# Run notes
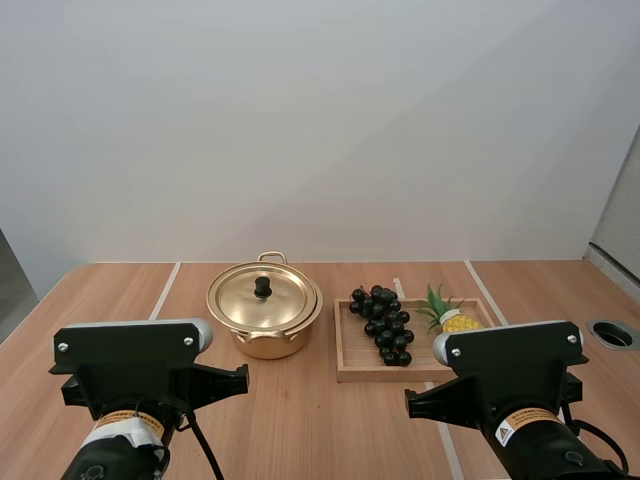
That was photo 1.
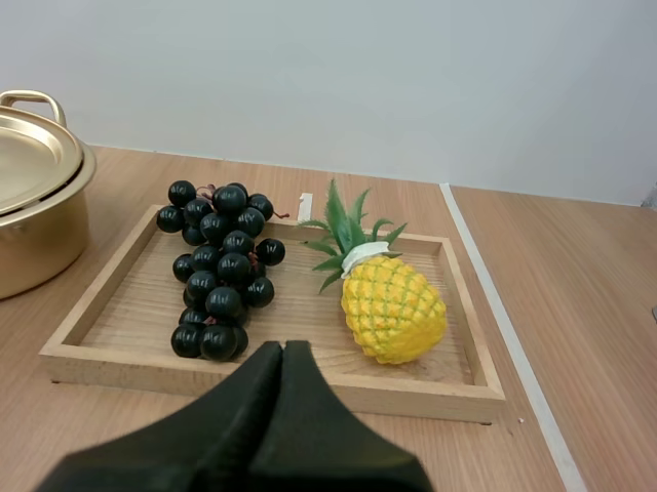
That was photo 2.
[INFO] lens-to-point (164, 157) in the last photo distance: 463 mm
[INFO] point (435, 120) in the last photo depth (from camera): 440 mm
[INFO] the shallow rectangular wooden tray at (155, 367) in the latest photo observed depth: 217 mm
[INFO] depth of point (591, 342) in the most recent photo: 300 mm
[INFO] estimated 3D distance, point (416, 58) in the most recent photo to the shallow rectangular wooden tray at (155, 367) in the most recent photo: 368 mm
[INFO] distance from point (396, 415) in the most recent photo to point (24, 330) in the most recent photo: 240 mm
